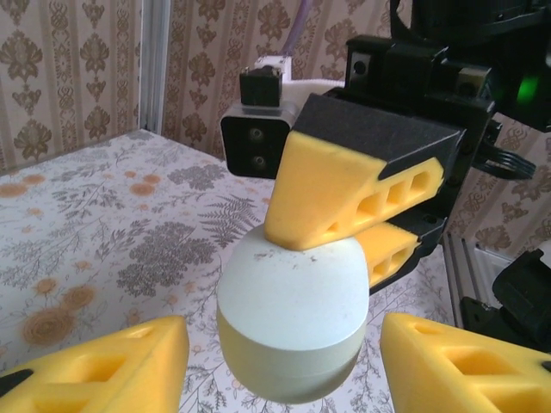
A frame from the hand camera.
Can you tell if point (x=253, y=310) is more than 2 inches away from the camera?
Yep
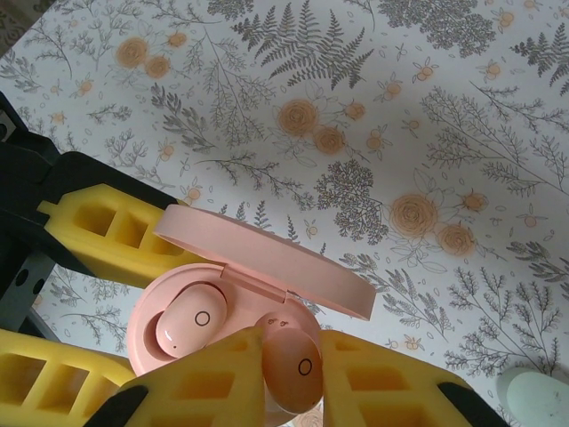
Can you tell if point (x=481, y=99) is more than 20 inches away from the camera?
Nope
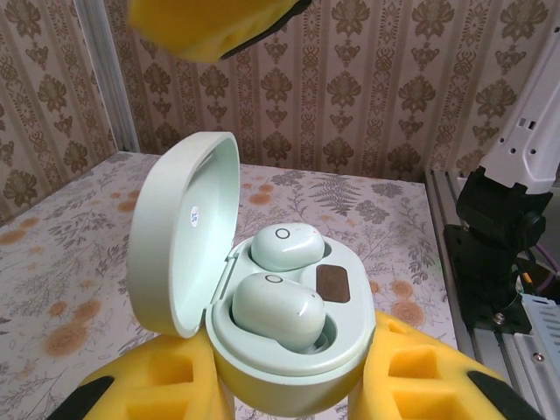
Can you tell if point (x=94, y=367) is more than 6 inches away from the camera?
Yep
